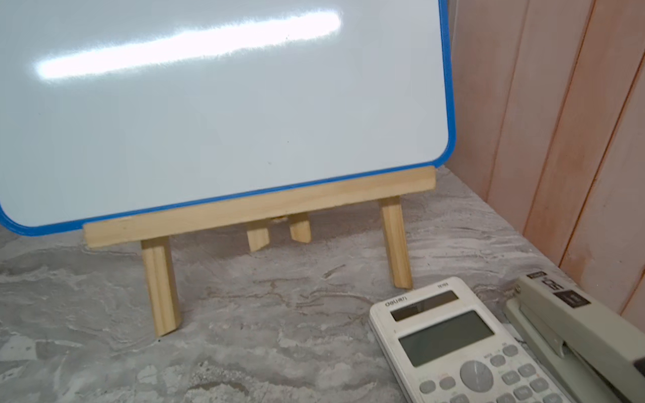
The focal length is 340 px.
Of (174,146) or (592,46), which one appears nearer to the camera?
(174,146)

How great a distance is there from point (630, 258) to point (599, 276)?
0.106 feet

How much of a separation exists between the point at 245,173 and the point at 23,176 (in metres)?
0.133

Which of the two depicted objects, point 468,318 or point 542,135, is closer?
point 468,318

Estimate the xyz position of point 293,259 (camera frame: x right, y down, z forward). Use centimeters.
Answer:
(-2.5, 5.0, 30.7)

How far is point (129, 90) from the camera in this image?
0.226 meters

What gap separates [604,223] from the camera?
0.259 meters

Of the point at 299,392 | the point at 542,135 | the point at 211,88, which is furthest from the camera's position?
the point at 542,135

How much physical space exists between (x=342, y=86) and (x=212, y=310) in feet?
0.600

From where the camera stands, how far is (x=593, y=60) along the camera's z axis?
0.854 ft

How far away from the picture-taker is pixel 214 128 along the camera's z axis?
228 millimetres

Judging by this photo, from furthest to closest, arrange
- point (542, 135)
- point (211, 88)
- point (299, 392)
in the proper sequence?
1. point (542, 135)
2. point (211, 88)
3. point (299, 392)

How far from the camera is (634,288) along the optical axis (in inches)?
9.30

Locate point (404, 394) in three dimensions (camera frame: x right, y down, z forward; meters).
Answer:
(0.048, 0.106, 0.187)

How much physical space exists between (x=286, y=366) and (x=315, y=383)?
2.3 centimetres

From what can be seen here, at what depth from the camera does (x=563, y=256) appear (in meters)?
0.301

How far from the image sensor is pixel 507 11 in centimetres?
34.5

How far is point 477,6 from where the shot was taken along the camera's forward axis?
1.282ft

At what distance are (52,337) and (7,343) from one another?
3.2 cm

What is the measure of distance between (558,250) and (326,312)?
0.236 m

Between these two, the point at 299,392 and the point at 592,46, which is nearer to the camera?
the point at 299,392

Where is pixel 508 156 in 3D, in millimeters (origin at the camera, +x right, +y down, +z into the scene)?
(209, -47, 367)

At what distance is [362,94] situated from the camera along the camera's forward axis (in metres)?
0.226
